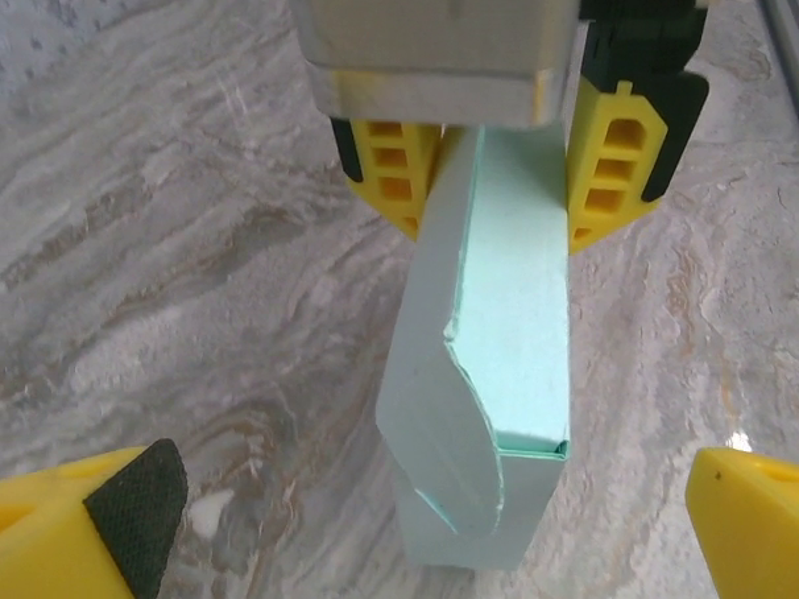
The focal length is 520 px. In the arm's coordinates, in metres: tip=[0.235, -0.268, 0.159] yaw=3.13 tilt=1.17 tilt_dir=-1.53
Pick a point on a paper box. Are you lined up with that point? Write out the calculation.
Paper box: at (503, 348)
Going straight down, the gripper lands at: (441, 510)
Error right in the picture ~ 0.016 m
Error up in the picture ~ 0.033 m
Picture right, in the arm's axes = (cos(yaw), sin(yaw)) = (cos(3.13), sin(3.13)) = (-1.000, 0.012)
Picture up, in the arm's axes = (-sin(yaw), cos(yaw)) = (-0.012, -1.000)
Move = error right * picture right + error up * picture up = 0.016 * (-1.000, 0.012) + 0.033 * (-0.012, -1.000) = (-0.016, -0.033) m
Goal = tip + move = (0.235, -0.268) + (-0.016, -0.033) = (0.219, -0.301) m
Distance to move = sqrt((-0.016)**2 + (-0.033)**2) = 0.037 m
Lined up (within 0.02 m)? 0.037 >= 0.02, so no
